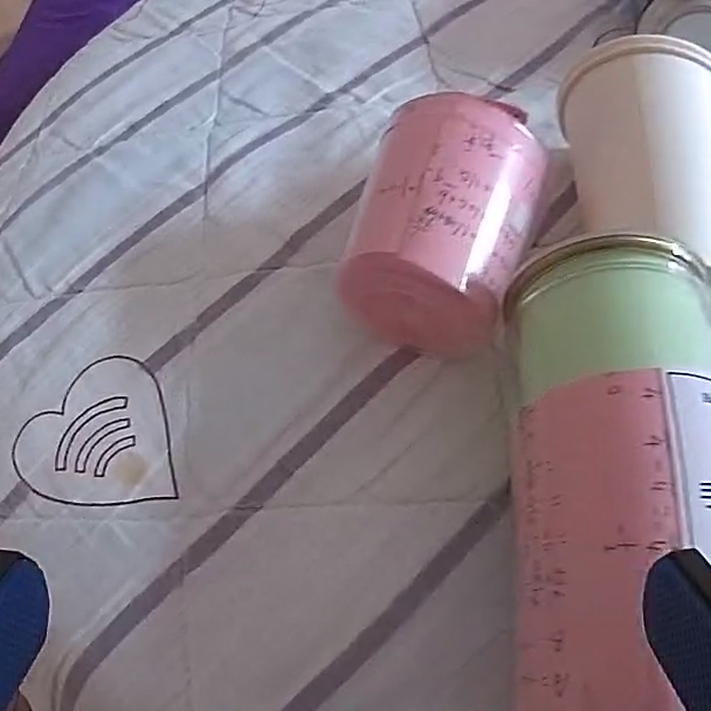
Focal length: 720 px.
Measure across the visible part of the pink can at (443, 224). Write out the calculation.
Real size: about 8.8 cm
Edge pixels: (399, 345), (490, 102)
Size in the image = sqrt((490 - 399)^2 + (345 - 102)^2) = 259 px
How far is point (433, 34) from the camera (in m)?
0.357
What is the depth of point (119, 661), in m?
0.210
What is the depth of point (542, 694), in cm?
14.4
